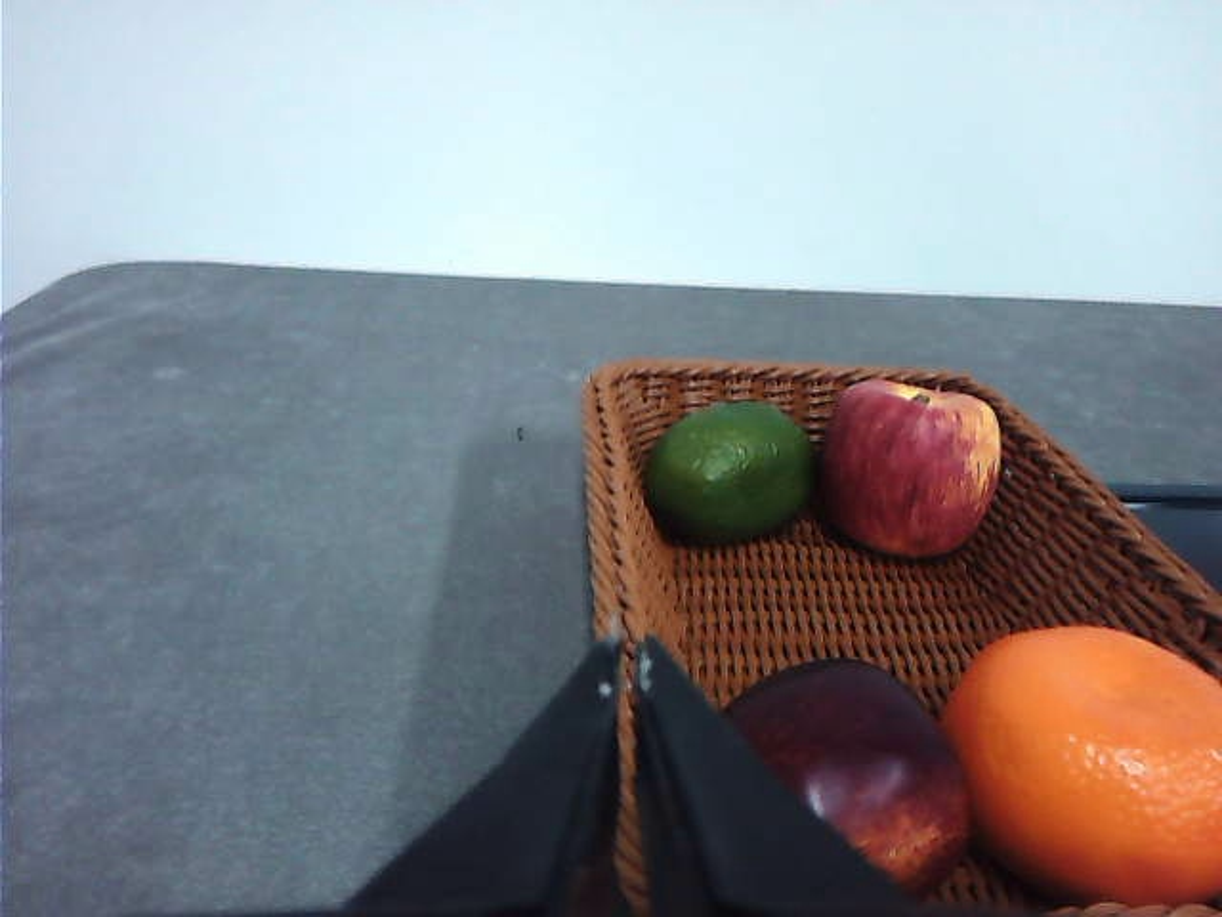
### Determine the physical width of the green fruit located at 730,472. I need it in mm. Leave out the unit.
71

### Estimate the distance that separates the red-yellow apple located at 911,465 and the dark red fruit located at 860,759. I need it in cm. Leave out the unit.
16.3

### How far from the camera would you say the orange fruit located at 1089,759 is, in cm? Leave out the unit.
20.7

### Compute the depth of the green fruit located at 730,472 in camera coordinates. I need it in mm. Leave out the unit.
342

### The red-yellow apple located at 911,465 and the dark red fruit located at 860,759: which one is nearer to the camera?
dark red fruit

